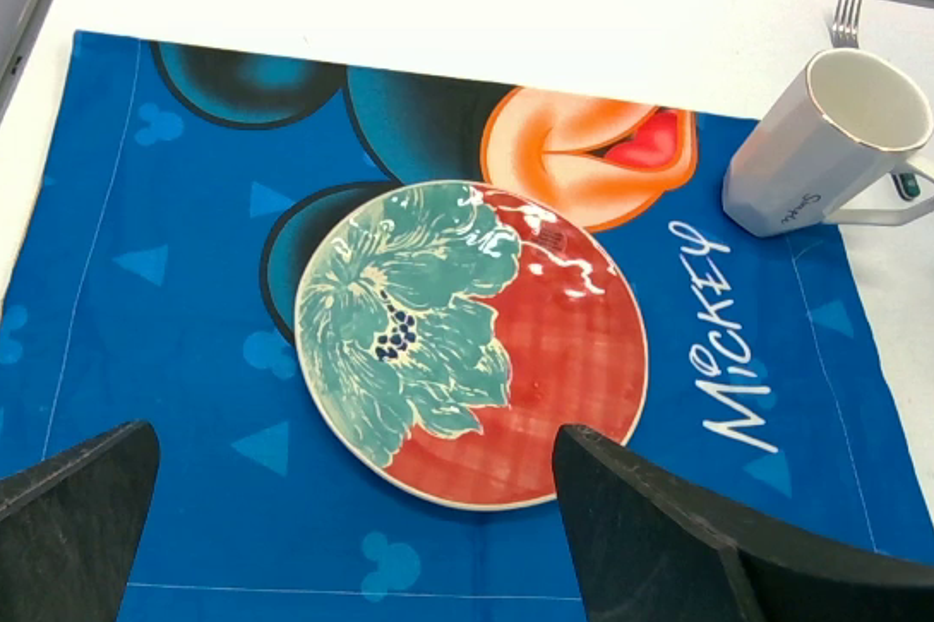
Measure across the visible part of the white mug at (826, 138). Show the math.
Real size ≈ 11.3 cm
Opposite edges: (819, 54), (834, 221)
Apparent size = √((834 - 819)² + (221 - 54)²) = 168 px
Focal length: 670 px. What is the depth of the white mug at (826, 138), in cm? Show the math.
Distance from the camera = focal length · real size / apparent size = 670 · 11.3 / 168 = 45.1 cm
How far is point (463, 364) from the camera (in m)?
0.41
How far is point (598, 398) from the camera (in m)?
0.40
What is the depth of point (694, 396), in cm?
42.9
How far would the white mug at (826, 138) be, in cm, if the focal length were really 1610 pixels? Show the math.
Distance from the camera = focal length · real size / apparent size = 1610 · 11.3 / 168 = 108.3 cm
